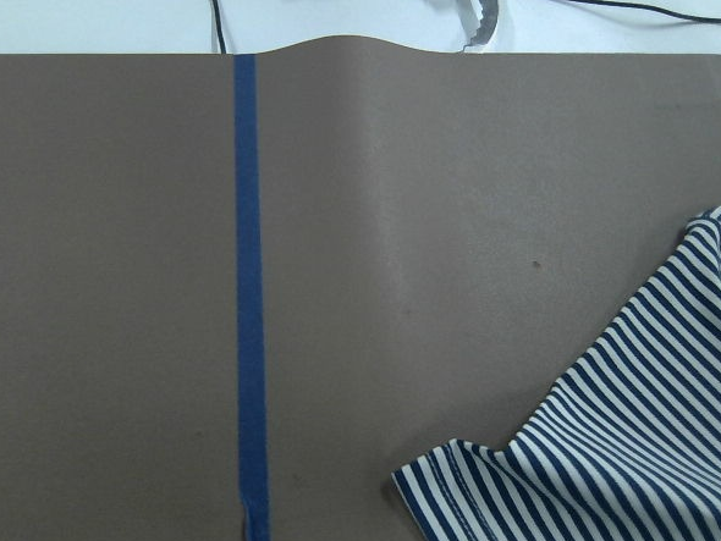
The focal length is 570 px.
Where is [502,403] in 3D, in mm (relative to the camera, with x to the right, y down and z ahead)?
(55, 52, 220)

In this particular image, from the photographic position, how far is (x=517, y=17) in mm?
444

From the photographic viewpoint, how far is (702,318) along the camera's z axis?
24.0 cm

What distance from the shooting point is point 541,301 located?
23.8 cm

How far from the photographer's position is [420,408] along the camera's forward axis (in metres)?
0.21

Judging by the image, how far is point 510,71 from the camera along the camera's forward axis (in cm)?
28.4

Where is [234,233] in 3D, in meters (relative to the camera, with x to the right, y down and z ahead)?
(-0.052, -0.015, 0.235)

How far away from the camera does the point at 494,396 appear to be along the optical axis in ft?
0.72

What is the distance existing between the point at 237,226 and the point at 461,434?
0.12 m

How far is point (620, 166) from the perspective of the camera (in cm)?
26.9

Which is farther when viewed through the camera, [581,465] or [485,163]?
[485,163]

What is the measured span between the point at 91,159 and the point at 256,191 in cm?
7.1

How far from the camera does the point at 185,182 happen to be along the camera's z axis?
0.795ft

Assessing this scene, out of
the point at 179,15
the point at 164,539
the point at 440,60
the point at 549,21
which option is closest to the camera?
the point at 164,539

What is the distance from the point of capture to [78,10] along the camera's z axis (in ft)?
1.34

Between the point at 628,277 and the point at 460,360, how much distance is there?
0.285 feet

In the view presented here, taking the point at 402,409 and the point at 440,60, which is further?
the point at 440,60

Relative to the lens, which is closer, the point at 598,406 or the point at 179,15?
the point at 598,406

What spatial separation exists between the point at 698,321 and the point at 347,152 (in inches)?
6.59

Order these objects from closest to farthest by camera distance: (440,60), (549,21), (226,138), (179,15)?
(226,138) → (440,60) → (179,15) → (549,21)

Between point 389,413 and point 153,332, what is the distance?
0.310 ft

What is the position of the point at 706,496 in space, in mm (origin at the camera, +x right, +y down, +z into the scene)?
(125, 82, 203)

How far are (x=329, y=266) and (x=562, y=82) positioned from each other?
0.15 metres
